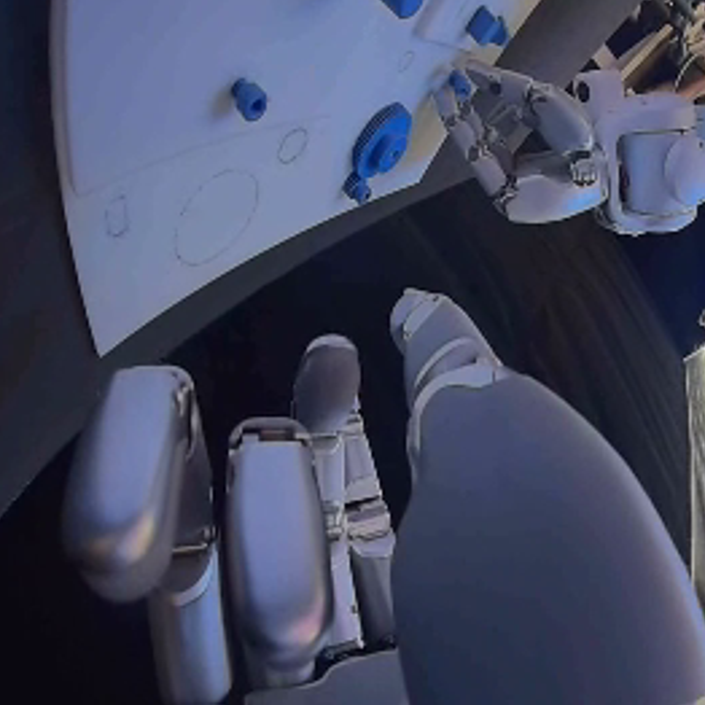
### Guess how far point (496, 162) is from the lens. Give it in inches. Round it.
The estimated depth of point (496, 162) from the camera is 11 in.

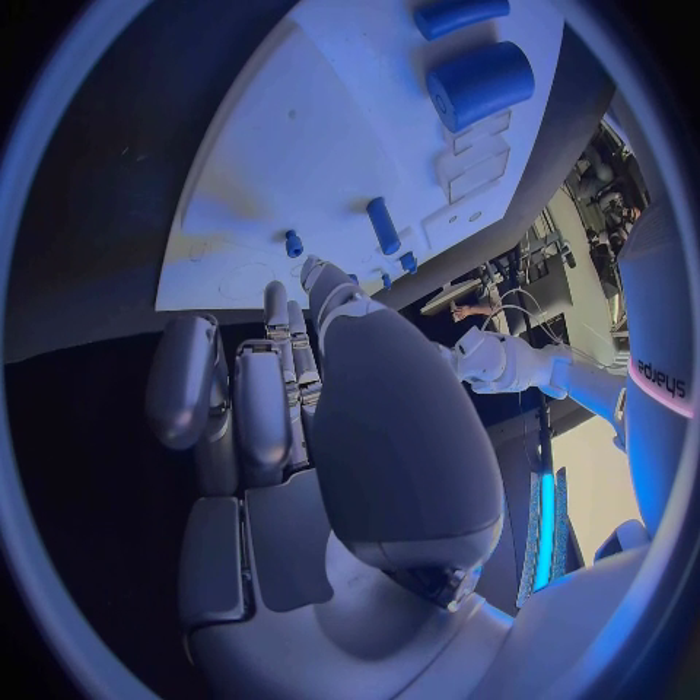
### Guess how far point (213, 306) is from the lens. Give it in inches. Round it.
The estimated depth of point (213, 306) from the camera is 8 in.

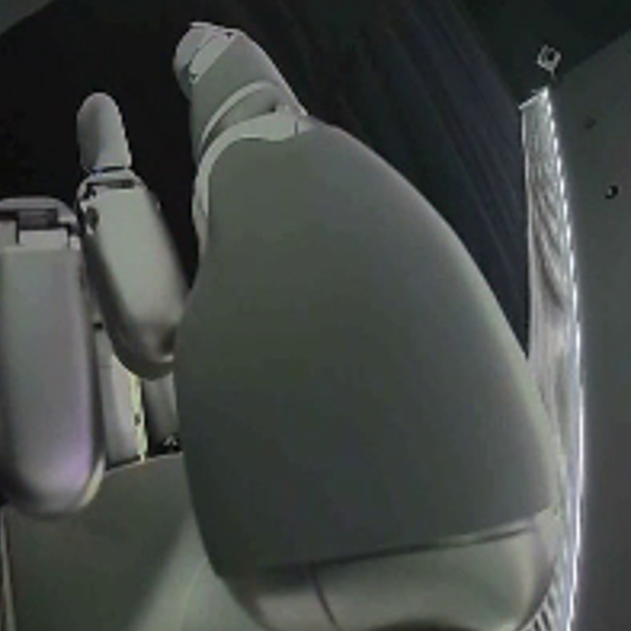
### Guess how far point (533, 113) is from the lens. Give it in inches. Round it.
The estimated depth of point (533, 113) from the camera is 123 in.

